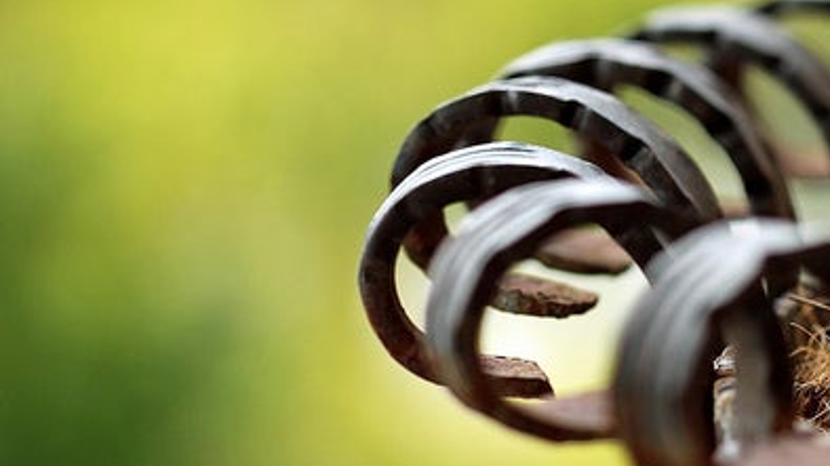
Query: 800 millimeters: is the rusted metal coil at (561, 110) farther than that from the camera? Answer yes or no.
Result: no
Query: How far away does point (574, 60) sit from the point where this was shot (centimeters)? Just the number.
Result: 46.1
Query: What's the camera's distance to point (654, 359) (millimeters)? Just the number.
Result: 331
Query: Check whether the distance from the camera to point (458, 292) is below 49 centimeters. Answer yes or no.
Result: yes
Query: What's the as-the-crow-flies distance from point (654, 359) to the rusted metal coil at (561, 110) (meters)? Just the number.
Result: 0.086
